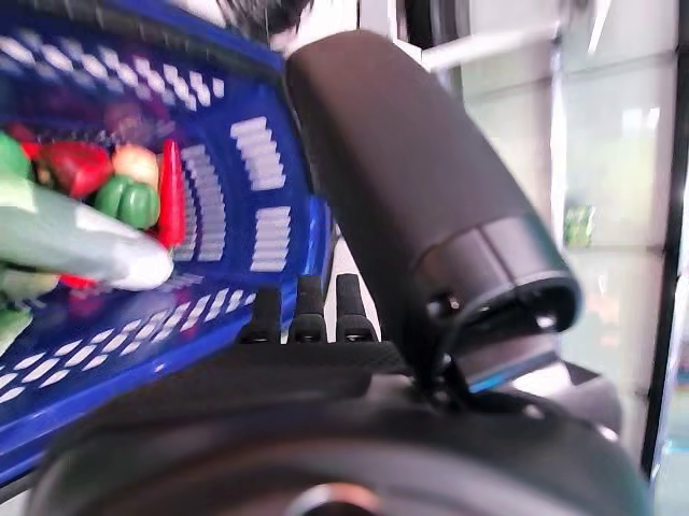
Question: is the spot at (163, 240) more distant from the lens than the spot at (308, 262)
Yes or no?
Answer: yes

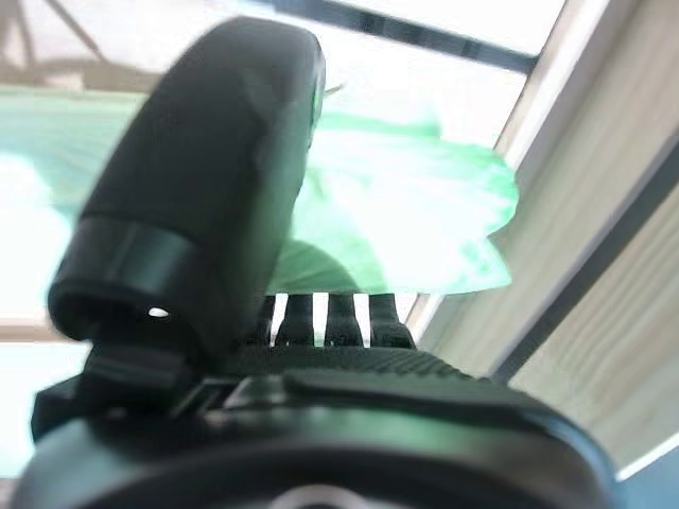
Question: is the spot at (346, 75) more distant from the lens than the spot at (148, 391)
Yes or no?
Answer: yes

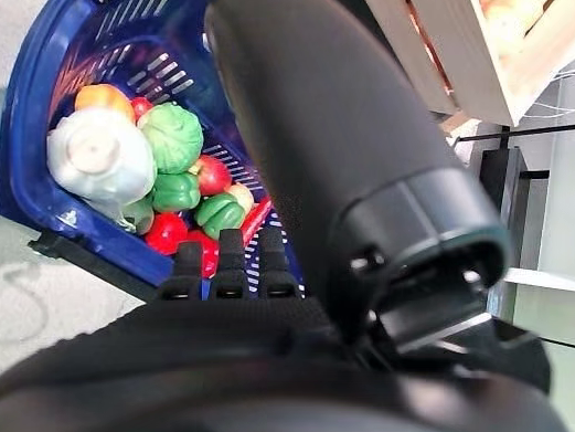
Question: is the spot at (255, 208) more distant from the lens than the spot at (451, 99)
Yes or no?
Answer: yes

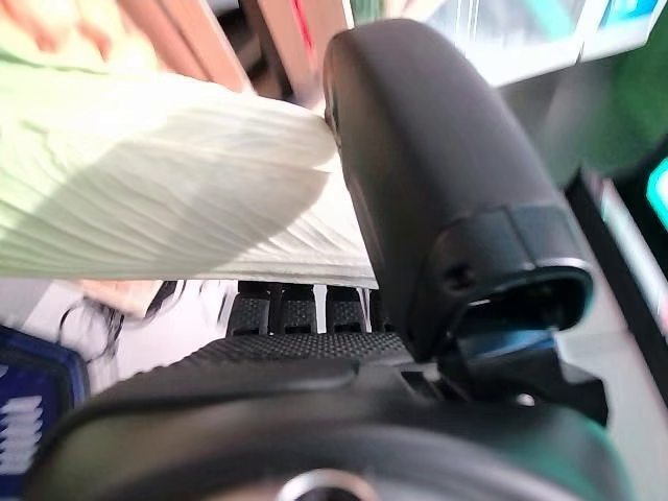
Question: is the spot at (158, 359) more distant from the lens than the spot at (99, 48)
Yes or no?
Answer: yes

